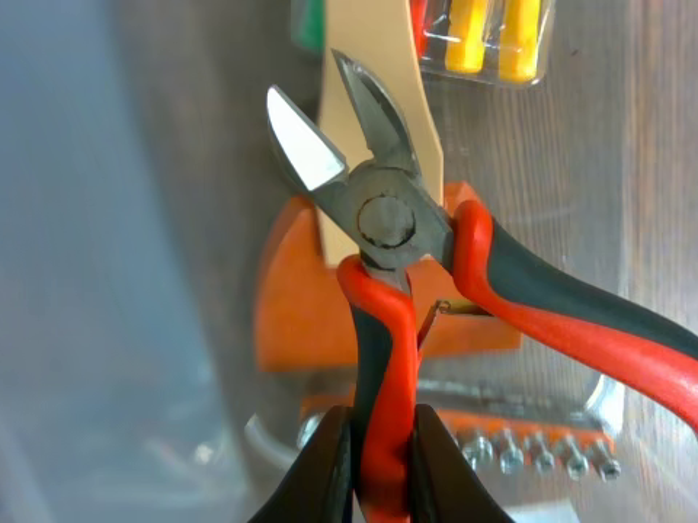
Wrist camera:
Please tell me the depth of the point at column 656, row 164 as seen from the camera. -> 0.155 m
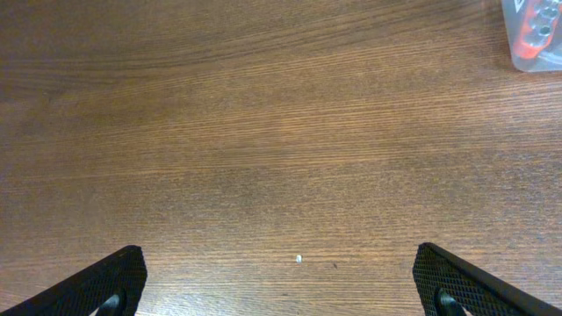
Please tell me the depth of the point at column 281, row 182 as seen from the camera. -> 0.223 m
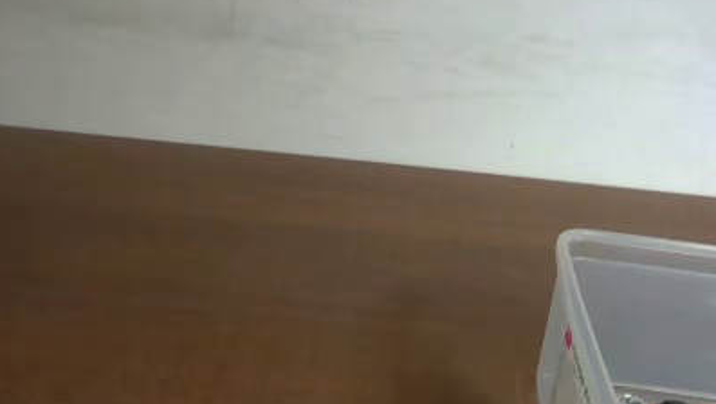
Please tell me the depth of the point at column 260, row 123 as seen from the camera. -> 0.626 m
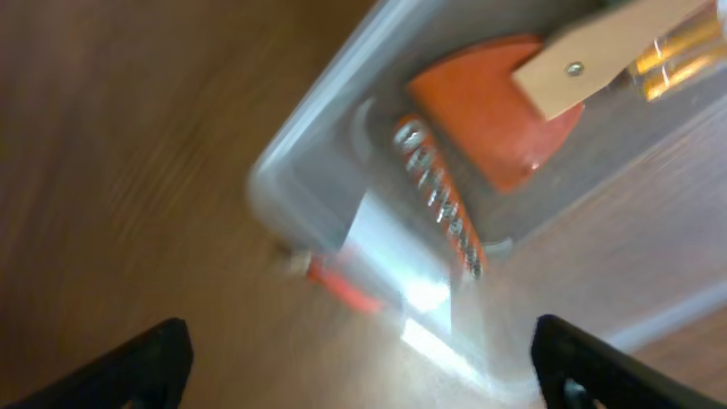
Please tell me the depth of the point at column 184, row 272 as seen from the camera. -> 0.331 m
